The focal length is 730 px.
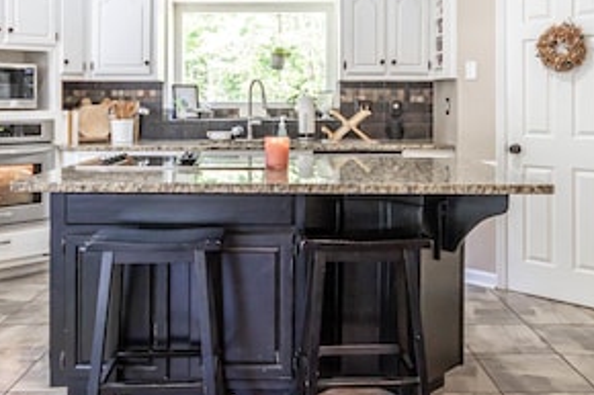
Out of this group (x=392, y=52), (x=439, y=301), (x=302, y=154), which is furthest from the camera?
(x=392, y=52)

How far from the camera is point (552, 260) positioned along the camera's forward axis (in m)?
4.54

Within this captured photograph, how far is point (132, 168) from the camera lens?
9.85ft

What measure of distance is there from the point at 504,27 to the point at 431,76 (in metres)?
0.79

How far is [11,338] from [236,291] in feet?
5.13

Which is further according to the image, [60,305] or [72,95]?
[72,95]

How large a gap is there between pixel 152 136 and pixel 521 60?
279 centimetres

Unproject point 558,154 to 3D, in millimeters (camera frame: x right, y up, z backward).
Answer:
(1556, 262, -4439)

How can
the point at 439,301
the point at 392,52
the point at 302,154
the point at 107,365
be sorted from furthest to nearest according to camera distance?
the point at 392,52 → the point at 302,154 → the point at 439,301 → the point at 107,365

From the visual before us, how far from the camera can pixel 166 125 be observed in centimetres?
567

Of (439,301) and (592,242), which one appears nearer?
(439,301)

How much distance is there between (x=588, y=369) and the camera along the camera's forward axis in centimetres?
337

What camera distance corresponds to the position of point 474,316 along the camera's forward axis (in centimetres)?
417

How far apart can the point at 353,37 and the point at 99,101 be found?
203 centimetres

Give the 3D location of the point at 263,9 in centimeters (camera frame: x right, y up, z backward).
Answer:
(-27, 150, -572)

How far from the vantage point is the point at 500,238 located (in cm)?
473

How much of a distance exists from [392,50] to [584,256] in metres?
2.00

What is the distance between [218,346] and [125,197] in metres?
0.66

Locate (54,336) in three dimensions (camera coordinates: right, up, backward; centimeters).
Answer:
(-93, -53, -275)

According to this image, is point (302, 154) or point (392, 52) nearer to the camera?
point (302, 154)

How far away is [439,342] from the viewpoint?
3.02m

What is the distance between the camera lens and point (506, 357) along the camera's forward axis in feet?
11.5

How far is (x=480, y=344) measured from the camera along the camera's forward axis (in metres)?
3.69
